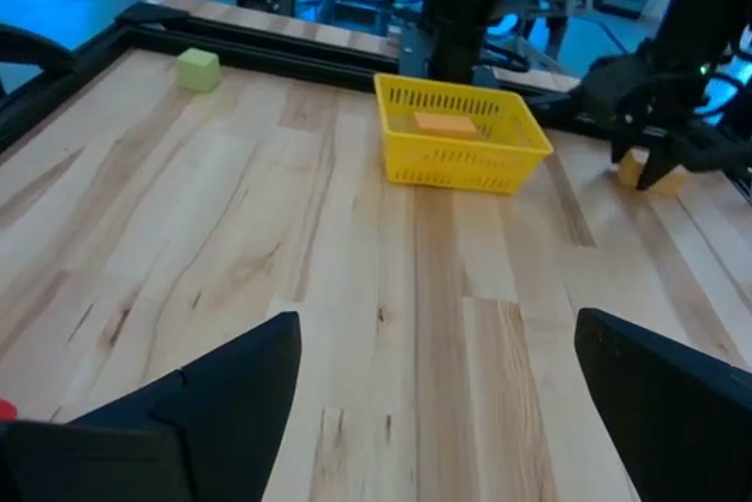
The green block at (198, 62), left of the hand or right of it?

I'd say left.

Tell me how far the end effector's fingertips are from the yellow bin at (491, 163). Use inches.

12.6 inches from the fingertips.

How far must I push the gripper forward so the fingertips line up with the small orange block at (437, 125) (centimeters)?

Approximately 36.5 centimeters.

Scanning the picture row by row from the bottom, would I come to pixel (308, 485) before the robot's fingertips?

Yes.

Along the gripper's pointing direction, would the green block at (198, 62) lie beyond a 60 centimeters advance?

No.

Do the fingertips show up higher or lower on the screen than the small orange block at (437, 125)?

The fingertips are lower in the photo.

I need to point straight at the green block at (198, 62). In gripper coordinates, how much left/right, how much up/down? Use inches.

It's 8.1 inches to the left and 3.1 inches up.

